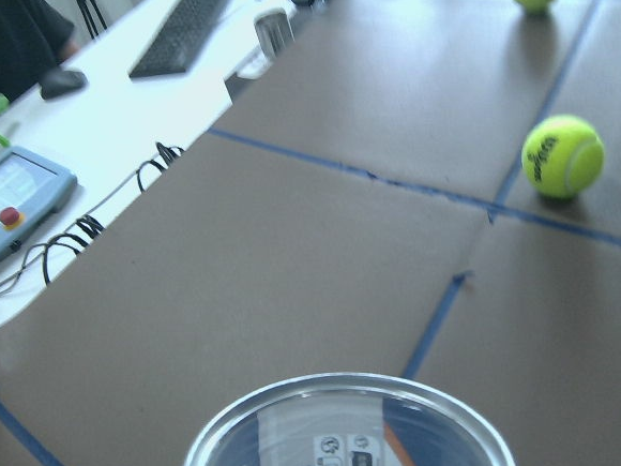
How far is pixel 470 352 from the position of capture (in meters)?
0.395

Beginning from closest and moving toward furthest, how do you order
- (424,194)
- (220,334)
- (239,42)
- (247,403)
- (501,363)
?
(247,403), (501,363), (220,334), (424,194), (239,42)

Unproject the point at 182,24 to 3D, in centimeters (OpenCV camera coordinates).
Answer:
(-29.8, -48.6, 116.2)

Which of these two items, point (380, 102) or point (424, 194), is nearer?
point (424, 194)

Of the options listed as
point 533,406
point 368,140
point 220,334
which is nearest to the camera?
point 533,406

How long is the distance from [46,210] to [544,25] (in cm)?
78.8

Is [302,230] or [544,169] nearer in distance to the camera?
[544,169]

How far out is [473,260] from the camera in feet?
1.485

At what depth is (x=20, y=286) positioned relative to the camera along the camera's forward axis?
2.359ft

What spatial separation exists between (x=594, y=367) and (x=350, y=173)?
311 millimetres

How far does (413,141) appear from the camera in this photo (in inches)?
22.93

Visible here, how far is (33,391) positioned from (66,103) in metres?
0.794

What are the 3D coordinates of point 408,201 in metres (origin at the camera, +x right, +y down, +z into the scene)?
(0.102, -0.032, 0.520)

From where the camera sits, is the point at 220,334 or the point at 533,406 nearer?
the point at 533,406

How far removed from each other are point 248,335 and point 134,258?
18.4 cm

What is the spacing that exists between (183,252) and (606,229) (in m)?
0.414

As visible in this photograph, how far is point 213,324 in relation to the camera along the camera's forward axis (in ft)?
1.542

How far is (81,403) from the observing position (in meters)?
0.441

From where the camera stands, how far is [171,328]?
476mm

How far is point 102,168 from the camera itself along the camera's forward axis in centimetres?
87.2

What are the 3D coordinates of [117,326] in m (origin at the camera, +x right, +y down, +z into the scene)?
(-0.193, 0.093, 0.493)

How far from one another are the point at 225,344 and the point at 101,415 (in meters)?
0.121

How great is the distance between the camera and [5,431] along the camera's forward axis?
0.439 metres
